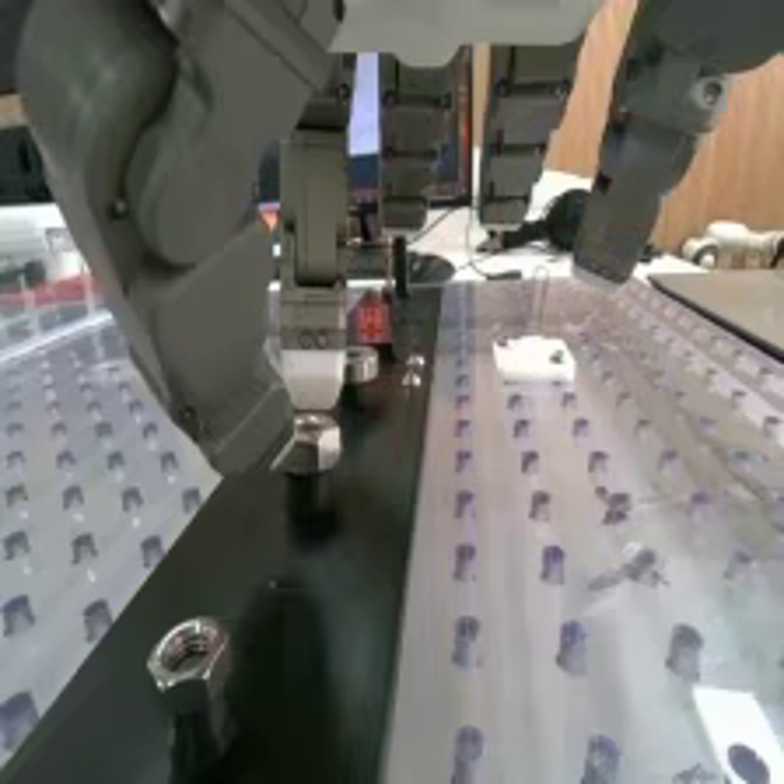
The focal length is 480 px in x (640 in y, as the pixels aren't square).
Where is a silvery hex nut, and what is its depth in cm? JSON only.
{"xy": [190, 666], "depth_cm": 8.4}
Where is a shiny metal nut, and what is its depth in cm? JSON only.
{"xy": [362, 362], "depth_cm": 20.8}
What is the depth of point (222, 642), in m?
0.086
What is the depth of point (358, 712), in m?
0.091
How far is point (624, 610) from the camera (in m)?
0.116
